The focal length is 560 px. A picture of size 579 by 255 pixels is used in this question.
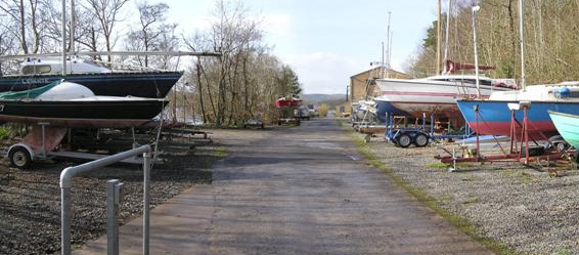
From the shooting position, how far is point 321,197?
949cm

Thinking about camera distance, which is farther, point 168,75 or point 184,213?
point 168,75

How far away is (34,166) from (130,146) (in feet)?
10.9

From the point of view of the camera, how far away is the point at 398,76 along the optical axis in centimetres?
6008

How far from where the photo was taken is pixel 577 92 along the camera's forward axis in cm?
1519

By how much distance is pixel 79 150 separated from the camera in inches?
601

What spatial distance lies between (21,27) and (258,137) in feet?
38.4

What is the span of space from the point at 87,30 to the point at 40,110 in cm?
2179

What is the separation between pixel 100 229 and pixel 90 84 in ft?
34.1

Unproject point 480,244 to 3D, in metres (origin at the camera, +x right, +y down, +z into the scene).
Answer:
(2.09, 1.28, 6.10)

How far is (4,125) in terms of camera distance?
19.1 metres

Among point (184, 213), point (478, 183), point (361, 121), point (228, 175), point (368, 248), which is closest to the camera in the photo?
point (368, 248)

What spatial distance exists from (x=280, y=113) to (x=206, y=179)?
40.6m

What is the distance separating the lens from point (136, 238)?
21.0ft

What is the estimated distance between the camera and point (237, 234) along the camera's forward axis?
264 inches

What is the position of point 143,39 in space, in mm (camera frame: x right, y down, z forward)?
(-10172, -6143, 39408)

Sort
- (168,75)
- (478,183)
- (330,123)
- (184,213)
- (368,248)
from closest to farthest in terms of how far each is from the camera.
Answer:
(368,248), (184,213), (478,183), (168,75), (330,123)

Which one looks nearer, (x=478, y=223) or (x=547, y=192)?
(x=478, y=223)

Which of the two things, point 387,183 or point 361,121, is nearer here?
point 387,183

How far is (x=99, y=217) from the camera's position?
7.38 meters

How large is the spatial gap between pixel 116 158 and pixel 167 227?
2.35m

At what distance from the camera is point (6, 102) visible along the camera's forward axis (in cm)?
1374

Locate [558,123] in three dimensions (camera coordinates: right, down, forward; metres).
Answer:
(5.94, -0.09, 12.27)
